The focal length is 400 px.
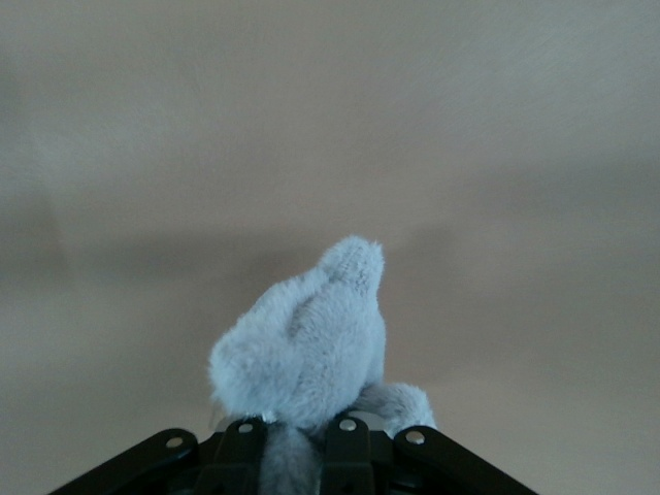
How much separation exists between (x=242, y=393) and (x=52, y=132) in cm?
23.2

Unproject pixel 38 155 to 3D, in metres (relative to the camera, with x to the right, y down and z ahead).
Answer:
(-0.190, -0.061, 0.255)

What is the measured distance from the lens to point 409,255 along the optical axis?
9.87 inches

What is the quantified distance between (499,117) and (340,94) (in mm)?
93

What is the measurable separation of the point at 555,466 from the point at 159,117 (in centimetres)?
35.2

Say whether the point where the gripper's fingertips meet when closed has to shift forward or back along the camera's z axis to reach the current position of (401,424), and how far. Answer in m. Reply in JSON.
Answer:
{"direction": "back", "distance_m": 0.028}

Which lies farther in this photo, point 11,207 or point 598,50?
point 11,207

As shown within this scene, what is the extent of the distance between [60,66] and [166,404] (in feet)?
0.77

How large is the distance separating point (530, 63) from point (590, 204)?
0.09m

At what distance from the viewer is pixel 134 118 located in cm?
24.5

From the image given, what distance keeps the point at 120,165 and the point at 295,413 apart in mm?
208

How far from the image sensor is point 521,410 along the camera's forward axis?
0.27 meters

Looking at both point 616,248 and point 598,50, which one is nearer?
point 598,50

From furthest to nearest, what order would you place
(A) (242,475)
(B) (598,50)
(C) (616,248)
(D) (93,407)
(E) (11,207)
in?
(D) (93,407)
(E) (11,207)
(C) (616,248)
(B) (598,50)
(A) (242,475)

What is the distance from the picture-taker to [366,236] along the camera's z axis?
250 mm

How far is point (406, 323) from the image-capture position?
261mm

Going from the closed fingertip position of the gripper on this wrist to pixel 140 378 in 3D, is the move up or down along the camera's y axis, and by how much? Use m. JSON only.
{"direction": "down", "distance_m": 0.034}

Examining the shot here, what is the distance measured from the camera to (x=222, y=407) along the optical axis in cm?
28.5

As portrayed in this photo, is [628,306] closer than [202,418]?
Yes

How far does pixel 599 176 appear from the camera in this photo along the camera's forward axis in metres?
0.23

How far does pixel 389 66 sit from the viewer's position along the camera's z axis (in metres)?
0.23

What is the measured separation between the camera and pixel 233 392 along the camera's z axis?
120 millimetres

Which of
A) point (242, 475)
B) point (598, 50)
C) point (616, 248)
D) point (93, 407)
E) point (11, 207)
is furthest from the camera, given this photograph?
point (93, 407)

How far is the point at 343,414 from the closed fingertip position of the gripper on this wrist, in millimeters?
38

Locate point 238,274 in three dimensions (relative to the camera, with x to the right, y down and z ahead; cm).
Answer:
(-6.2, 1.7, 26.2)

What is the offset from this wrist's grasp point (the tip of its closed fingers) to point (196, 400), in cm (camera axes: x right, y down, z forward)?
(-8.8, 5.0, 12.3)

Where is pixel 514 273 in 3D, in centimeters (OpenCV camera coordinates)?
(11.3, 1.5, 24.8)
